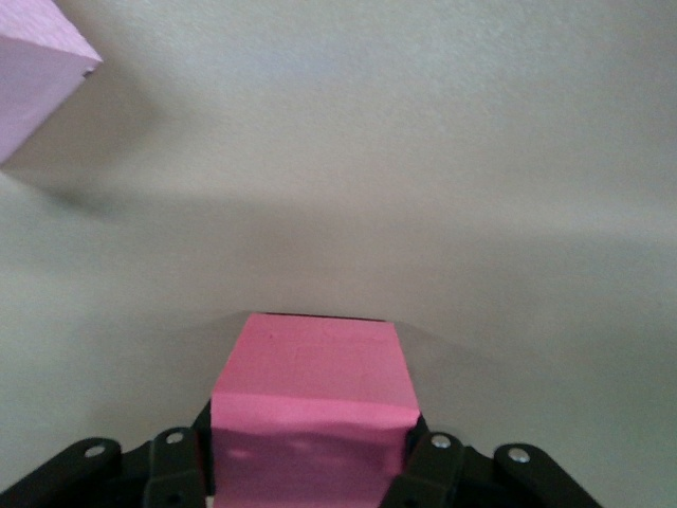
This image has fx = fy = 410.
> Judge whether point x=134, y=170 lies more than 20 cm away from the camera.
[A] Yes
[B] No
[B]
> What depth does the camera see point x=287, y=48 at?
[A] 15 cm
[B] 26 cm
[A]
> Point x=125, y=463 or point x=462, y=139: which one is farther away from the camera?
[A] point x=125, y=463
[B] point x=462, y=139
[B]
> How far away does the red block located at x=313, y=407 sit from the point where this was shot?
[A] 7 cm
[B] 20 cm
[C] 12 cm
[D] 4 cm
[C]
